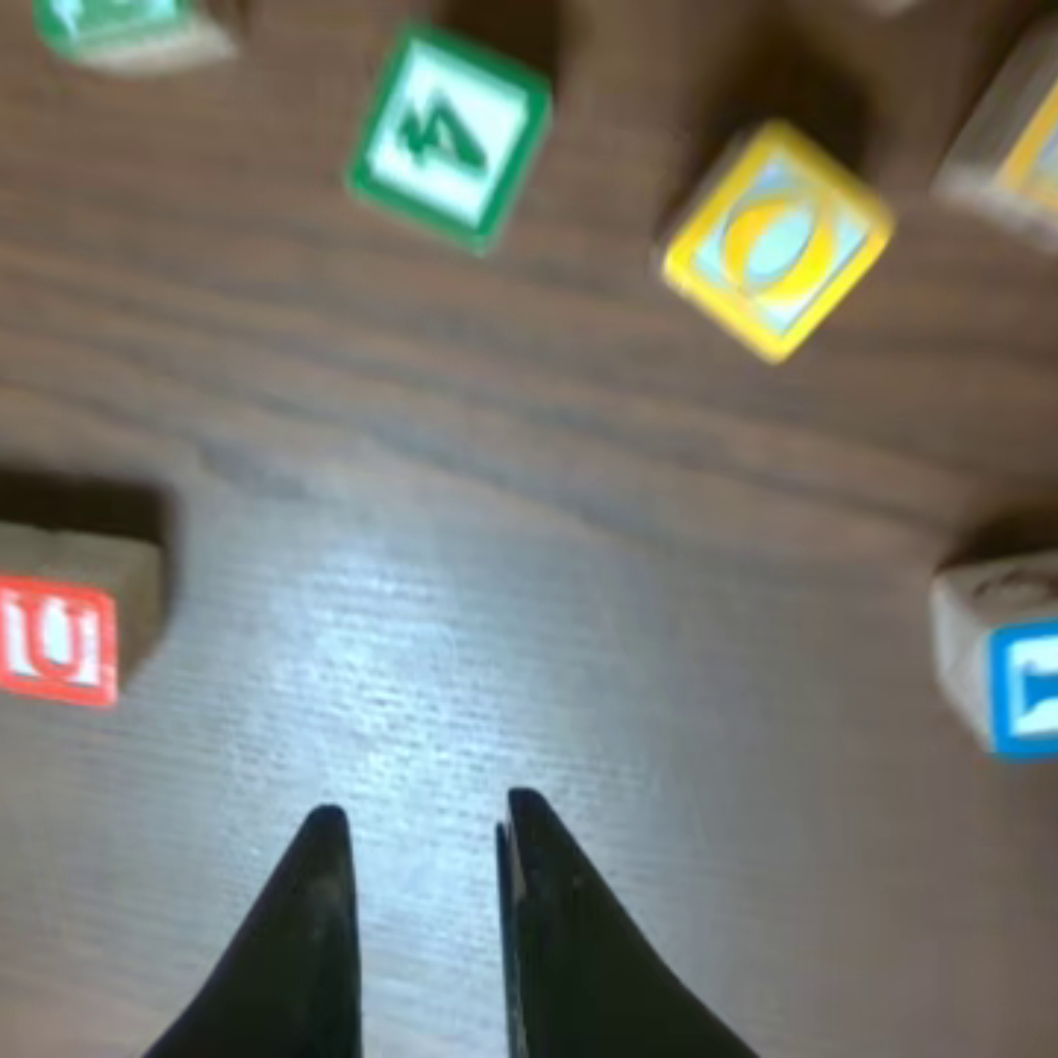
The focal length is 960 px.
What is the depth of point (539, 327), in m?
0.210
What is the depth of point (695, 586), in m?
0.224
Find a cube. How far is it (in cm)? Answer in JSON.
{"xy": [1044, 627], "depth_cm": 18.4}
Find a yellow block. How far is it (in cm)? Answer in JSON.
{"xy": [777, 245], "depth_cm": 16.9}
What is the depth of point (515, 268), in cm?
20.6
